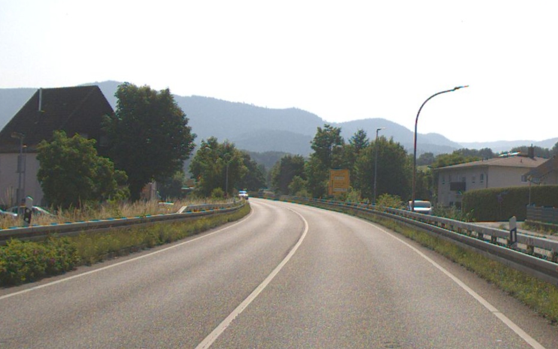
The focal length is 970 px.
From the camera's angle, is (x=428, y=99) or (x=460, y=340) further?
(x=428, y=99)

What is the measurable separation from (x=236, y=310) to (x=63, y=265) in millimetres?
7319

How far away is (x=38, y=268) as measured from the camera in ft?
59.1

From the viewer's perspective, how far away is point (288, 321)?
1228cm

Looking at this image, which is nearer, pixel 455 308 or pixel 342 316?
pixel 342 316

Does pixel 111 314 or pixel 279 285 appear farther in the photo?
pixel 279 285

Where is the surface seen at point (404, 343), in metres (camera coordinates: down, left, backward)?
(1.73, -1.34, -10.27)

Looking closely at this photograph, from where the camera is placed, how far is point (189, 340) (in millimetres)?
10621

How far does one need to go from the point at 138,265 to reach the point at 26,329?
10.6 m

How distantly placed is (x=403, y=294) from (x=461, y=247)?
8902 millimetres

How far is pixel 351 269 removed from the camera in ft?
68.7

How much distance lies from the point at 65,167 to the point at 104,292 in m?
46.1

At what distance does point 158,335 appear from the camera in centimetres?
1109

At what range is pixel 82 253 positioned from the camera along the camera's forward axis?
71.8 feet

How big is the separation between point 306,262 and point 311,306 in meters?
9.22

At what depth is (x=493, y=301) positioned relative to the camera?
14469 mm

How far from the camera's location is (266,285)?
56.2 feet

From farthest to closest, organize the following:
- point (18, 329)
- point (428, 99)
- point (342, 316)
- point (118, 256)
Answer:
point (428, 99)
point (118, 256)
point (342, 316)
point (18, 329)

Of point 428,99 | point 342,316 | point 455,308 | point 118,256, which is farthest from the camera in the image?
point 428,99

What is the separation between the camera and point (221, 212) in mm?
52443

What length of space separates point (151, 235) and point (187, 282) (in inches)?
422

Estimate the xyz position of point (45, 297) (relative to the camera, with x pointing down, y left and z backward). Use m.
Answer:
(1.81, 3.58, -15.45)

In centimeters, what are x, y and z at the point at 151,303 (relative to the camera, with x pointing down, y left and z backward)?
(181, 187, -1457)
